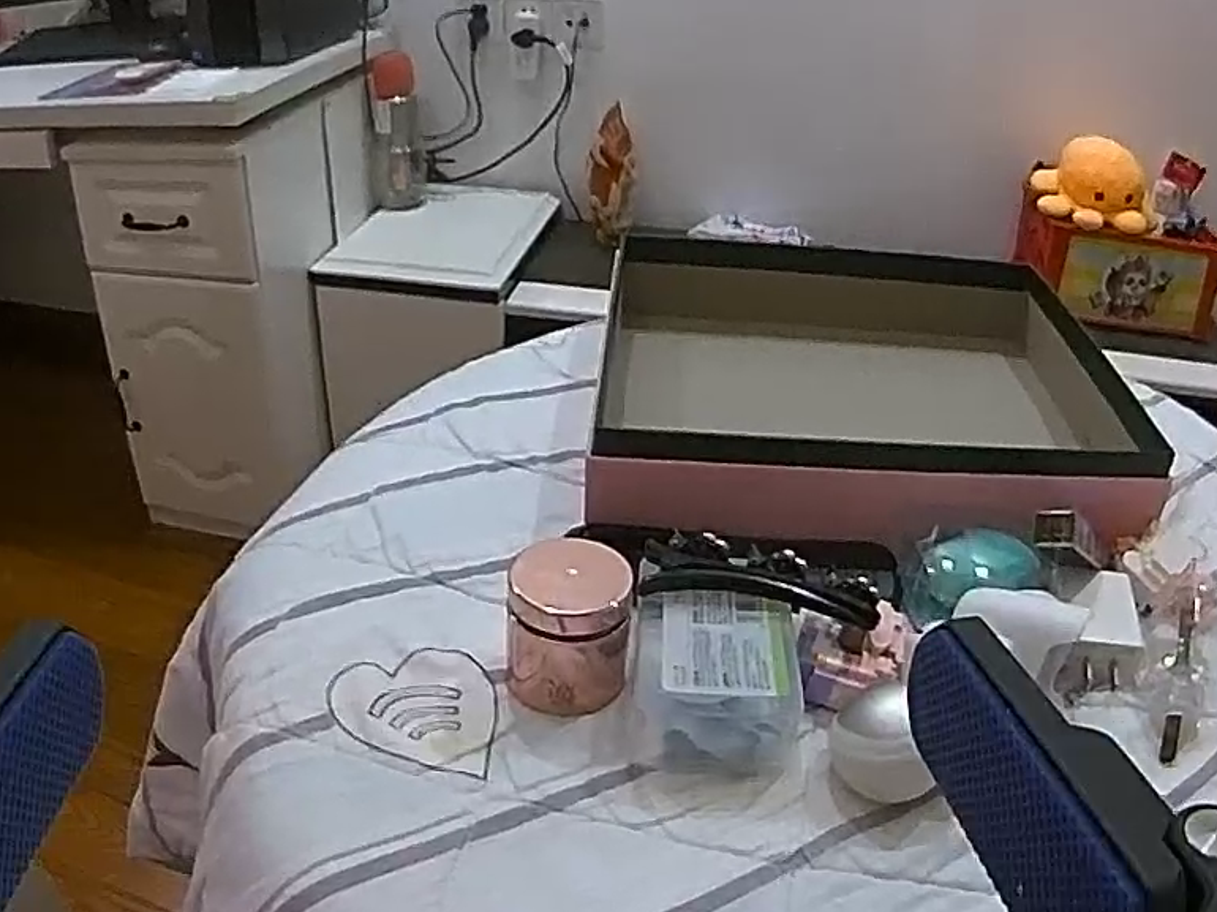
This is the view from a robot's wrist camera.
Of the two, the rose-gold jar and the pink box, the farther is the pink box.
The rose-gold jar is roughly 1.7 inches across.
The actual distance between the rose-gold jar seen at 568,599 and the pink box seen at 778,392 is close to 10.3 inches.
